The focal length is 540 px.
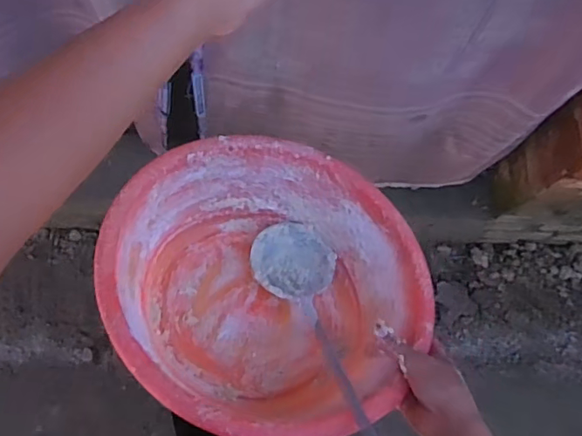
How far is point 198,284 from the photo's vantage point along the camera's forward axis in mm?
673

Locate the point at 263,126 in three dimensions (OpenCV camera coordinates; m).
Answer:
(-0.059, -0.179, 1.067)

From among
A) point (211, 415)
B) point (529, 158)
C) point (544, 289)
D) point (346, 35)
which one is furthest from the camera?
point (544, 289)

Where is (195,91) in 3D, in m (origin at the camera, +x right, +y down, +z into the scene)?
(-0.175, -0.228, 0.963)

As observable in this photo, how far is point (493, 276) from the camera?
152.1cm

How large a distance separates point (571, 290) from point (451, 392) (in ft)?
3.869

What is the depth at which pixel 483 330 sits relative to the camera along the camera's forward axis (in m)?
1.506

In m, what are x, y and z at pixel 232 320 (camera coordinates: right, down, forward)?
(-0.075, 0.128, 0.660)

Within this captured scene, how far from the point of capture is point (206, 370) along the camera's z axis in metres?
0.613

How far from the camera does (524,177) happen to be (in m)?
1.250

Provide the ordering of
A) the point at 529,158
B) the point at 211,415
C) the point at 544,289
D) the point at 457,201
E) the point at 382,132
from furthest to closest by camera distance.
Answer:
the point at 544,289 > the point at 457,201 > the point at 529,158 > the point at 382,132 > the point at 211,415

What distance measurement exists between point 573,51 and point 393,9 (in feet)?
1.074

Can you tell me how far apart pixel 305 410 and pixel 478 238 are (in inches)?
40.58

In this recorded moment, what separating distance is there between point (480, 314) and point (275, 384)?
1032mm

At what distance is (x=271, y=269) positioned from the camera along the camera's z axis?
0.708 m

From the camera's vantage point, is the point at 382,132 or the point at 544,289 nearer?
the point at 382,132

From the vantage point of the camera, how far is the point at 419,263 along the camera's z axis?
632 millimetres

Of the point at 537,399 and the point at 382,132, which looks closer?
the point at 382,132

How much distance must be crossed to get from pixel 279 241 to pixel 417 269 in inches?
7.29

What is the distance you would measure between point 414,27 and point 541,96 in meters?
0.327

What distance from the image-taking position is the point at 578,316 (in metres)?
1.539

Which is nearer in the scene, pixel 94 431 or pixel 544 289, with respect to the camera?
pixel 94 431

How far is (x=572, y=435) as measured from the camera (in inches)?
58.08
